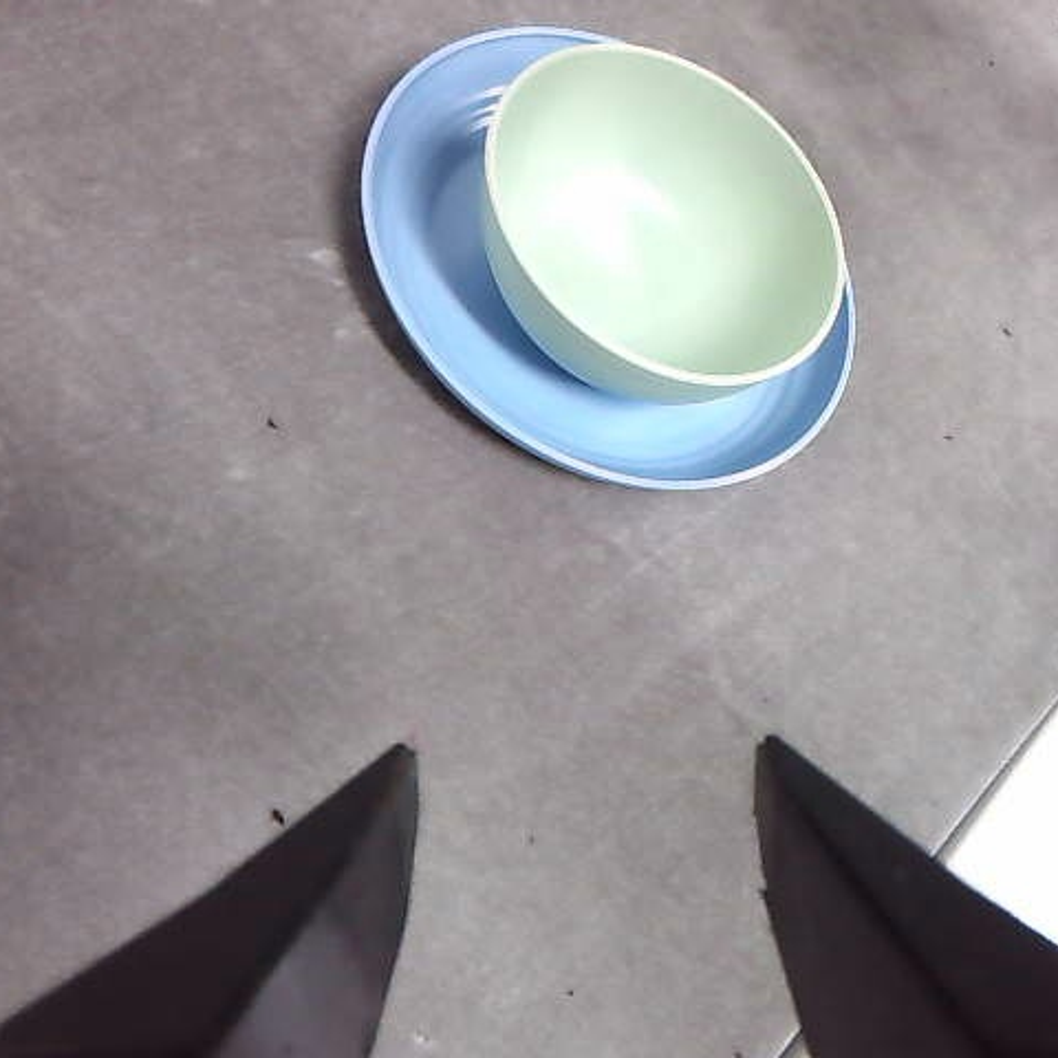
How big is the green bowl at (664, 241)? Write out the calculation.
Physical size ~ 13.8 cm
Edge pixels: (585, 46), (724, 394)
Apparent size = sqrt((724 - 585)**2 + (394 - 46)**2) = 375 px
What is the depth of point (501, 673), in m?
0.323
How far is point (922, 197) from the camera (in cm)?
50.1
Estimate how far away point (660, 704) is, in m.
0.341
